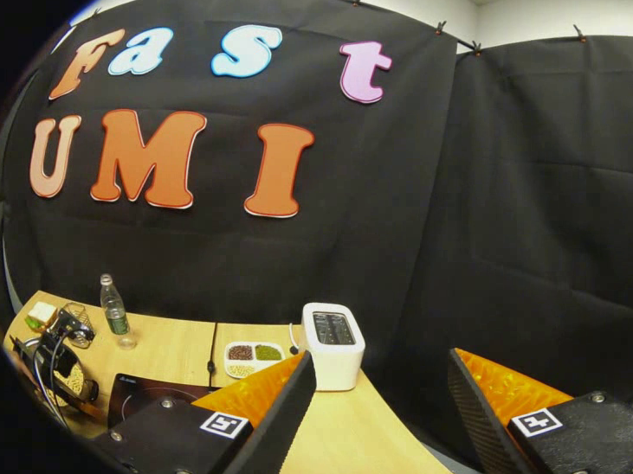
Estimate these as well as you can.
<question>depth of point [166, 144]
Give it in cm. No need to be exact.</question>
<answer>58 centimetres</answer>
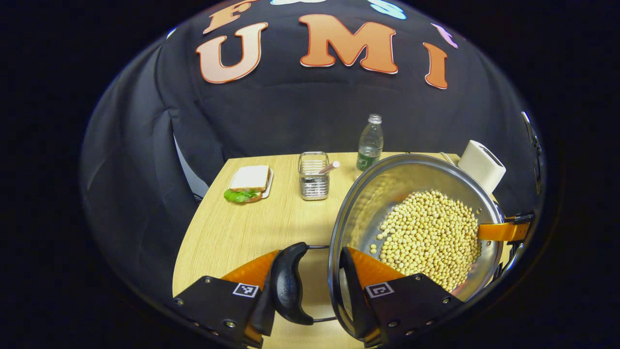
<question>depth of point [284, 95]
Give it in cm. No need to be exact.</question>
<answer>47 centimetres</answer>
